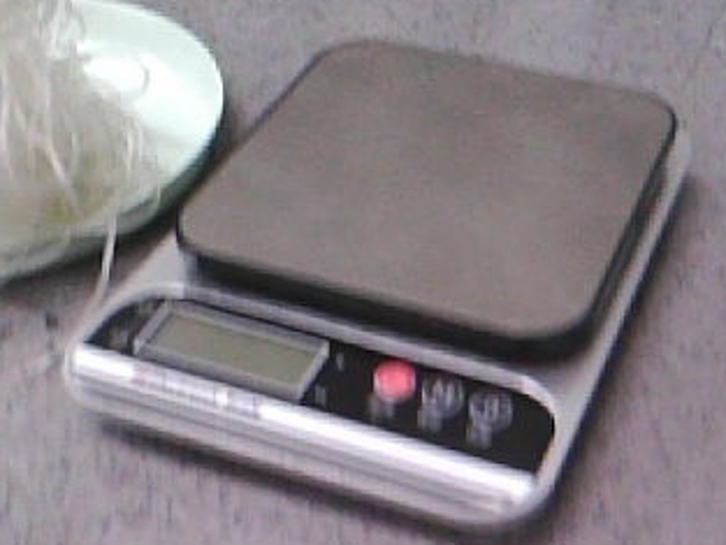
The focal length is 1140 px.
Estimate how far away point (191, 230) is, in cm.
35.6
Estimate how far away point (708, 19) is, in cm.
53.1
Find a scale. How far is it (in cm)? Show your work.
Location: (379, 311)
Endpoints: (192, 196), (618, 333)
Size in pixels = √((618 - 192)² + (333 - 196)²) = 447 px
Physical size ≈ 14.2 cm
Distance from the camera = focal length · physical size / size in pixels = 1140 · 14.2 / 447 = 36.2 cm
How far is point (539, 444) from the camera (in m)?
0.313
